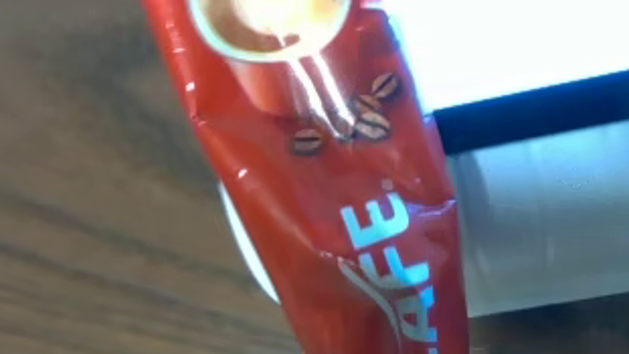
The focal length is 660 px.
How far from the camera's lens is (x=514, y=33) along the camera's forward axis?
0.09 meters

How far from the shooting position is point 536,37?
84 mm

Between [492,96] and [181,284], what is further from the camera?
[181,284]

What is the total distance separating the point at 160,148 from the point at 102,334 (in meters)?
0.05

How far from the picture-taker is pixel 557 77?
0.09 meters

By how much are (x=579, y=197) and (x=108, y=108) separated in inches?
5.24

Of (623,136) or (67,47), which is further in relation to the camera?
(67,47)

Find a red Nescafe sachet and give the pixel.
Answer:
[324,144]

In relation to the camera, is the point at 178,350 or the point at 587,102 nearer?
the point at 587,102

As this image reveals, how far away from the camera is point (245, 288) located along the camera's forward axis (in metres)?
0.16

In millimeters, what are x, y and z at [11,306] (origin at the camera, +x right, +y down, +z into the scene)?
(-79, 35, 184)

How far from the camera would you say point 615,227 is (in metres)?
0.09

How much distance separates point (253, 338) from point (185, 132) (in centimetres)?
5.5

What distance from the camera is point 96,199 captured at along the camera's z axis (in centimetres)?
18.1

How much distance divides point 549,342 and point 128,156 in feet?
0.38

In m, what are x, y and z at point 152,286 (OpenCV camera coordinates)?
(-0.040, 0.028, 0.172)

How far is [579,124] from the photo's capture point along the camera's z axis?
86 mm

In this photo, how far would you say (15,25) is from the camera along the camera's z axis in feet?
0.65
